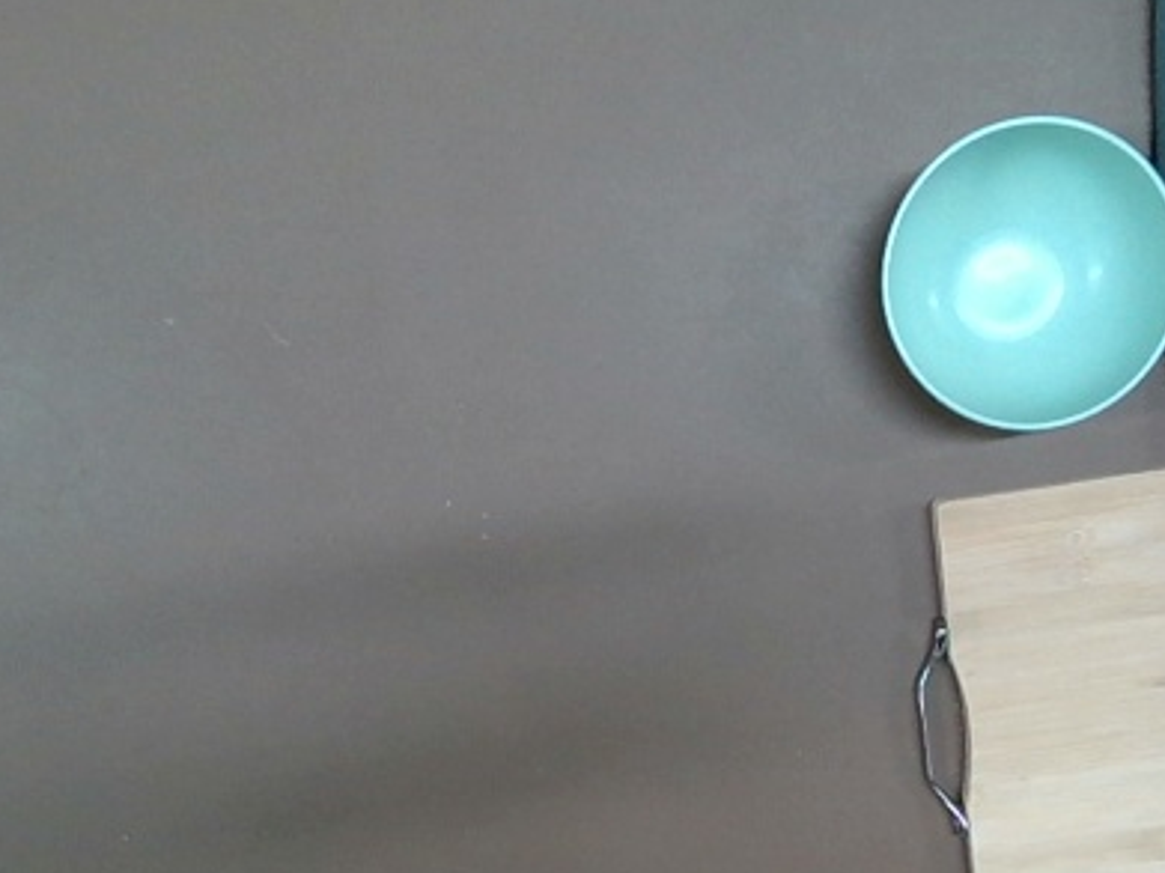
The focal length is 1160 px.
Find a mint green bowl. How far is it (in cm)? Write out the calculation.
Pixel: (1038, 245)
Opposite edges: (1033, 117), (1033, 430)
Apparent size = 430 - 117 = 313 px
True size ≈ 13.6 cm
Distance = focal length · true size / apparent size = 1160 · 13.6 / 313 = 50.4 cm
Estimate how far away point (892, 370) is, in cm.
56.4
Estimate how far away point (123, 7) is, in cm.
53.9
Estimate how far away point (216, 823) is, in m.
0.619
